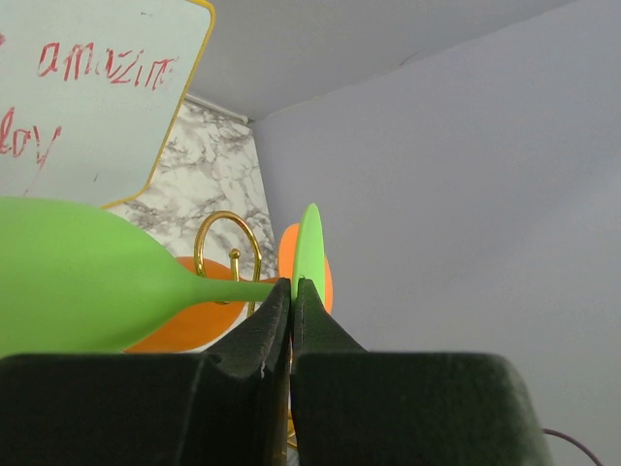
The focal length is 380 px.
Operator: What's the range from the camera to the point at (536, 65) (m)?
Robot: Approx. 0.737 m
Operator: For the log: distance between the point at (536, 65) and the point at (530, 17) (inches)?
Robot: Approx. 3.7 in
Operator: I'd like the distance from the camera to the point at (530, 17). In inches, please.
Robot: Approx. 29.0 in
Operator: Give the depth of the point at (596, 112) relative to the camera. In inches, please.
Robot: Approx. 27.6 in
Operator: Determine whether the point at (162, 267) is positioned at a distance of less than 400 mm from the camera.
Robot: Yep
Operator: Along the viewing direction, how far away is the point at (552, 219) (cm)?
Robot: Approx. 73.9 cm
